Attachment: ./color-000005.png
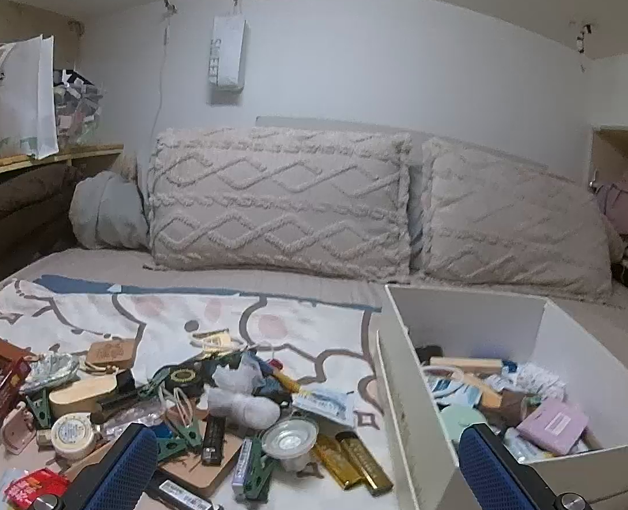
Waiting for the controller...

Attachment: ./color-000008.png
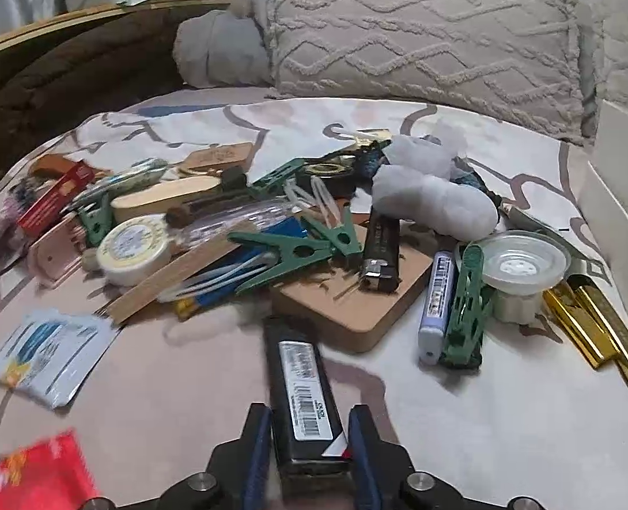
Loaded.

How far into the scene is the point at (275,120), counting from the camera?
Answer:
43.3 centimeters
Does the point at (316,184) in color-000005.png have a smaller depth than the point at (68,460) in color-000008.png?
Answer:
Nope
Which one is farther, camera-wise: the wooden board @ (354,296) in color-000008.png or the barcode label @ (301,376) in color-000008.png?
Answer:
The wooden board
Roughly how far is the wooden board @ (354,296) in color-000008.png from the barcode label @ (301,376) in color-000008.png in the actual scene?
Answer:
4.9 centimeters
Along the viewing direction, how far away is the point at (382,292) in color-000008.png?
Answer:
16.7 centimeters
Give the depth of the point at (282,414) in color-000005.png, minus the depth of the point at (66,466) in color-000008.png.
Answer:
23.1 centimeters
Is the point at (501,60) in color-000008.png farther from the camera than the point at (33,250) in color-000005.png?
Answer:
Nope
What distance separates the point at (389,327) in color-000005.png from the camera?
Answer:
39.7 centimeters
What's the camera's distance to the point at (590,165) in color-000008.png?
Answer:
25.9 centimeters
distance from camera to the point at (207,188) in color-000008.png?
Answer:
27.2 centimeters
